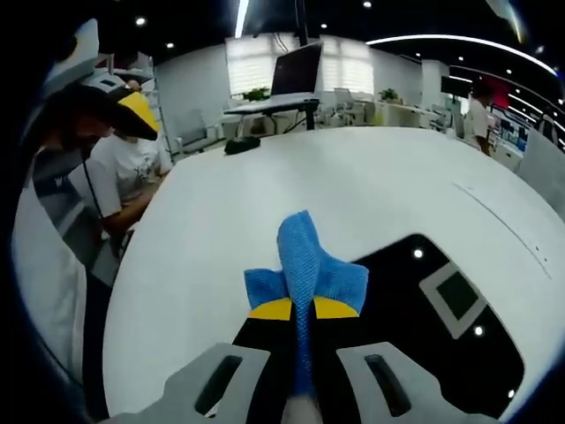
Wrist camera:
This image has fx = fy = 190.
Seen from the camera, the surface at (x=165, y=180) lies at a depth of 0.378 meters.
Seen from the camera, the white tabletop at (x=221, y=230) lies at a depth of 0.211 meters.
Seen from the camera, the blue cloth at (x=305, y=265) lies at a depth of 0.118 meters.
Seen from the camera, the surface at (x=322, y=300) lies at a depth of 0.097 meters.
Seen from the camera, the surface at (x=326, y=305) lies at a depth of 0.091 meters.
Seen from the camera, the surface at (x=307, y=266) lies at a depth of 0.117 meters.
